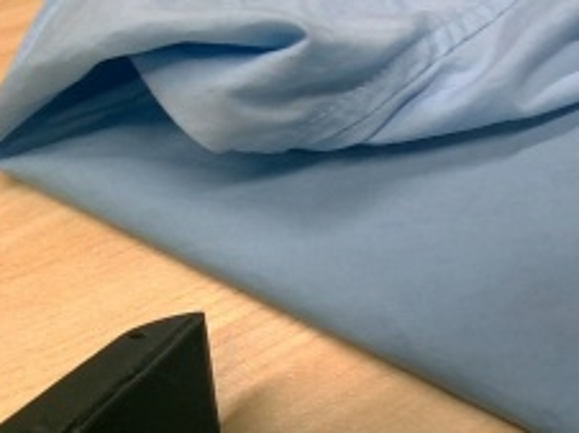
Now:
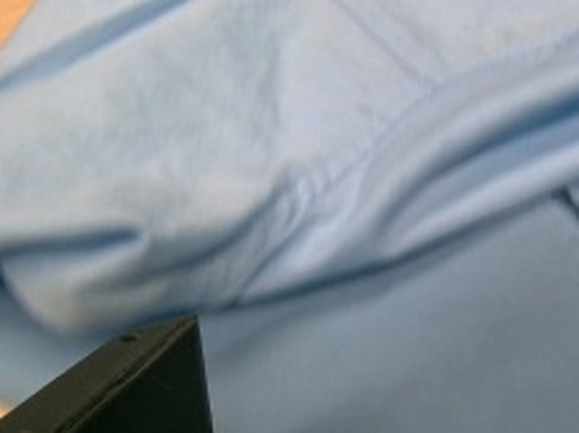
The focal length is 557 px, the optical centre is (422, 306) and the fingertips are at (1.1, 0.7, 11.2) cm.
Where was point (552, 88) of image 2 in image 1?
out of view
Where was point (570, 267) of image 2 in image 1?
out of view
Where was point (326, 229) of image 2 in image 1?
[464, 77]
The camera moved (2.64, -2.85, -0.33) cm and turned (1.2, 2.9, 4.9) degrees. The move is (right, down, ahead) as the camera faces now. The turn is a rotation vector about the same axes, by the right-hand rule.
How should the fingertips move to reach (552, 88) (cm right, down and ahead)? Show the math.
In image 1: out of view, so can't triangulate
Estimated depth ≈ 15.5 cm
Right of the camera = (x − centre x) × depth ÷ focal length = (552 − 422) × 15.5 ÷ 557 = 3.6 cm
Down from the camera = (y − centre y) × depth ÷ focal length = (88 − 306) × 15.5 ÷ 557 = -6.1 cm
From the fingertips = (right, down, depth) − fingertips = (3.6, -6.1, 15.5) − (1.1, 0.7, 11.2) = (2.5, -6.8, 4.3) cm
Between the fingers? no
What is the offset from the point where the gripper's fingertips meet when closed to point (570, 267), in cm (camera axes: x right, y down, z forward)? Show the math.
In image 1: out of view, so can't triangulate
Estimated depth ≈ 14.0 cm
Right of the camera = (x − centre x) × depth ÷ focal length = (570 − 422) × 14.0 ÷ 557 = 3.7 cm
Down from the camera = (y − centre y) × depth ÷ focal length = (267 − 306) × 14.0 ÷ 557 = -1.0 cm
From the fingertips = (right, down, depth) − fingertips = (3.7, -1.0, 14.0) − (1.1, 0.7, 11.2) = (2.6, -1.7, 2.8) cm
Between the fingers? no
